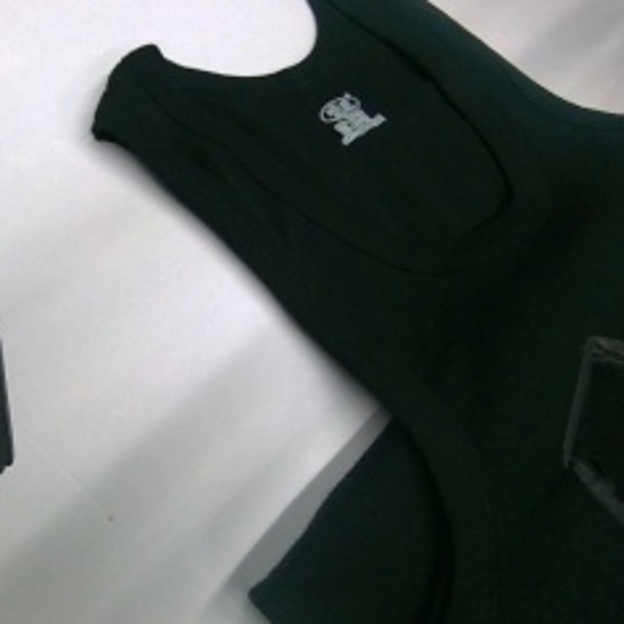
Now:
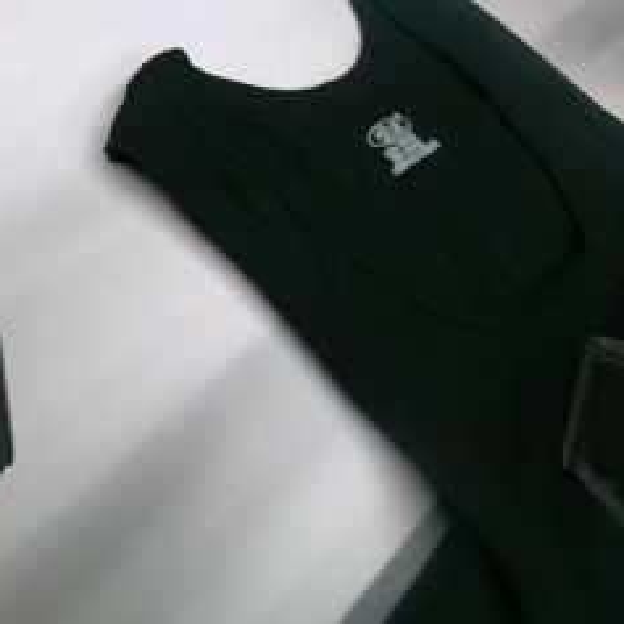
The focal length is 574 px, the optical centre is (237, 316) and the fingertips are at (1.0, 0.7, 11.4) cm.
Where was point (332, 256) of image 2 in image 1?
[287, 213]
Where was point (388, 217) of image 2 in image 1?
[337, 179]
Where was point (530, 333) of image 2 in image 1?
[460, 271]
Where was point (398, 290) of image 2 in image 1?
[345, 239]
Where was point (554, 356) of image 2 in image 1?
[480, 290]
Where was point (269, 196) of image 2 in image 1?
[232, 164]
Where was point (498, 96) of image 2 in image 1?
[439, 75]
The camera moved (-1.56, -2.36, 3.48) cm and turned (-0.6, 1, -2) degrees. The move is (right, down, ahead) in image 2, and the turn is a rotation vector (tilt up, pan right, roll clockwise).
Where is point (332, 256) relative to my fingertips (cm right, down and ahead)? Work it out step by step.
Same point in image 1: (287, 213)
Lens distortion: small
Without the rotation = (287, 213) rotated by (0.6, -1, 2) degrees = (281, 209)
Parallax in x = 281 - 332 = -51 px
Pixels from centre = 281 - 237 = 44 px
Depth = (focal length * move right - pixels from centre * move ahead) / parallax = (574 * (-1.56) - 44 * 3.48) / (-51) = (-895.44 - 153.12) / (-51) = -1048.56 / (-51) = 20.6 cm
Right of the camera = (x - centre x) * depth / focal length = (332 - 237) * 20.6 / 574 = 3.4 cm
Down from the camera = (y - centre y) * depth / focal length = (256 - 316) * 20.6 / 574 = -2.2 cm
Offset = (right, down, depth) - fingertips = (3.4, -2.2, 20.6) - (1.0, 0.7, 11.4) = (2.4, -2.9, 9.2) cm
Between the fingers? no
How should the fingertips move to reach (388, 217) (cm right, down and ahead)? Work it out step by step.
Same point in image 1: (337, 179)
Lens distortion: small
Without the rotation = (337, 179) rotated by (0.6, -1, 2) degrees = (332, 176)
Parallax in x = 332 - 388 = -56 px
Pixels from centre = 332 - 237 = 95 px
Depth = (focal length * move right - pixels from centre * move ahead) / parallax = (574 * (-1.56) - 95 * 3.48) / (-56) = (-895.44 - 330.6) / (-56) = -1226.04 / (-56) = 21.9 cm
Right of the camera = (x - centre x) * depth / focal length = (388 - 237) * 21.9 / 574 = 5.8 cm
Down from the camera = (y - centre y) * depth / focal length = (217 - 316) * 21.9 / 574 = -3.8 cm
Offset = (right, down, depth) - fingertips = (5.8, -3.8, 21.9) - (1.0, 0.7, 11.4) = (4.8, -4.5, 10.5) cm
Between the fingers? no
